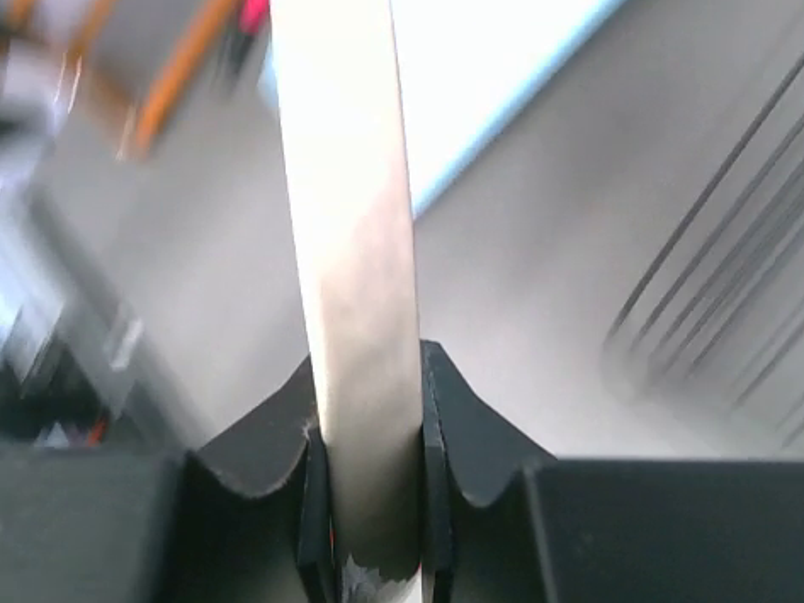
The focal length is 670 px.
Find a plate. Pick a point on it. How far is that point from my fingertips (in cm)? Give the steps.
Where the fingertips would meet: pixel (384, 349), depth ≈ 14.9 cm
Plate: pixel (340, 169), depth ≈ 7.8 cm
Forward = object depth - fingertip depth = 7.8 - 14.9 = -7.1 cm
Right of the fingertips ≈ -0.4 cm
Down from the fingertips ≈ -3.0 cm
Straight-line distance = √(forward² + right² + down²) = √((-7.1)² + (-0.4)² + (-3.0)²) = 7.7 cm
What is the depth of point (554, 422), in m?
0.425
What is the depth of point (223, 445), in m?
0.085
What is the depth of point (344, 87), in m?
0.076
